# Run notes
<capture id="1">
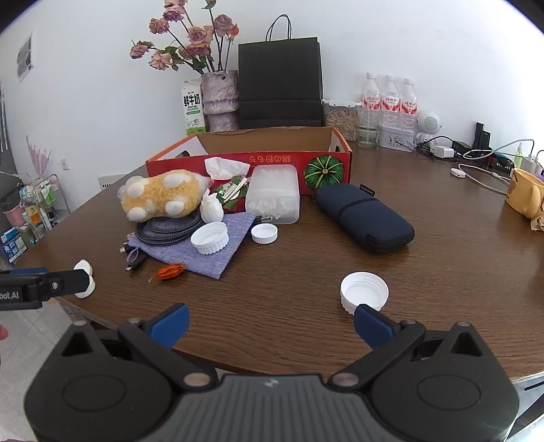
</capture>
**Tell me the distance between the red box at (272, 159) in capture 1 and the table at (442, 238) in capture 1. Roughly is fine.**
259 millimetres.

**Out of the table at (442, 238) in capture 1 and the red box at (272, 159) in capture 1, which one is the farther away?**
The red box.

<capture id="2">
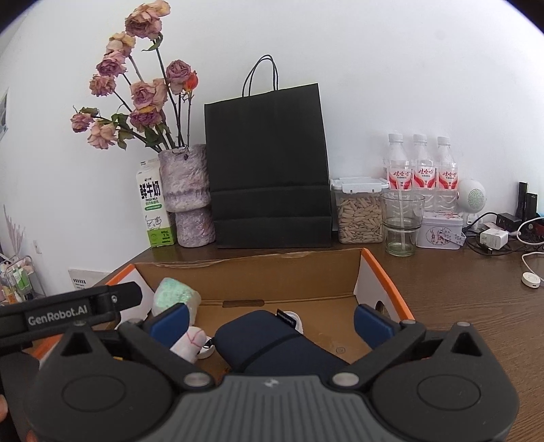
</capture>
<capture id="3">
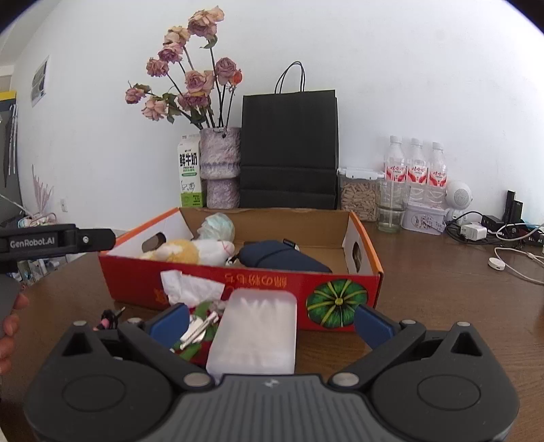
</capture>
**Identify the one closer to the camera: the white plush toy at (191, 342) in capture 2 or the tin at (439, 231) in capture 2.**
The white plush toy.

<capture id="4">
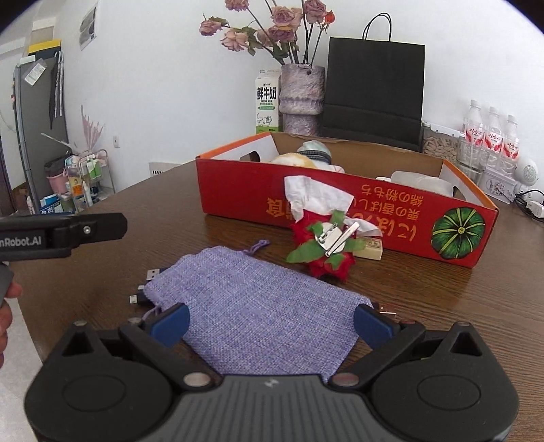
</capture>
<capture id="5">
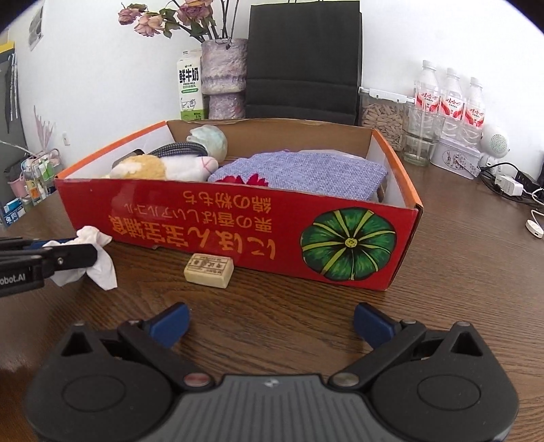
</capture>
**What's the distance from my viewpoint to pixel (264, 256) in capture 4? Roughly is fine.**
232 millimetres.

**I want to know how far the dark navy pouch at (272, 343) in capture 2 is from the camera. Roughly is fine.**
195 millimetres.

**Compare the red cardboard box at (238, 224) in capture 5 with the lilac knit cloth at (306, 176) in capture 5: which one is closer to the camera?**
The red cardboard box.

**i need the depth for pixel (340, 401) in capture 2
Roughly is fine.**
47 millimetres.

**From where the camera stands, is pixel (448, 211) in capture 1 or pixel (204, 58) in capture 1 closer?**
Pixel (448, 211) in capture 1.

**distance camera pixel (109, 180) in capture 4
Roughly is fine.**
1528 millimetres.

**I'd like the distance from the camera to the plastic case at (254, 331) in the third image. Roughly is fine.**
188 millimetres.

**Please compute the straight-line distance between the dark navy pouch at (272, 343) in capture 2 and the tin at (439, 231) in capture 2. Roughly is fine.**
413 millimetres.

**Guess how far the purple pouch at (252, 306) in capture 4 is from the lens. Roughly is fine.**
152 millimetres.

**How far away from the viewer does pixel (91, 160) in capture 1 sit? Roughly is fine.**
1137 millimetres.

